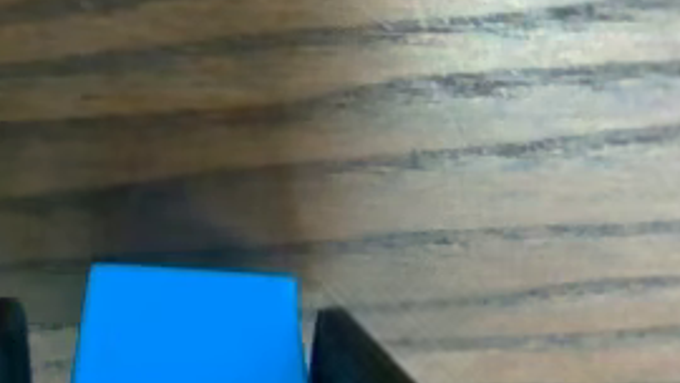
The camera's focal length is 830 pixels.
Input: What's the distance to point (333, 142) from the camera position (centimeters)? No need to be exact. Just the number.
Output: 10
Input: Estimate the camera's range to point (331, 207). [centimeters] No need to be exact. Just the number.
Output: 10
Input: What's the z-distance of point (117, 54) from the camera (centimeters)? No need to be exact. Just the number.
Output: 9
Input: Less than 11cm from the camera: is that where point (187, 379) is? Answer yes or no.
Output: yes
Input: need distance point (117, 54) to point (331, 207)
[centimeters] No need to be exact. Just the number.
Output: 3
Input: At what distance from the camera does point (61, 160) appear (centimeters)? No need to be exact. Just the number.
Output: 9
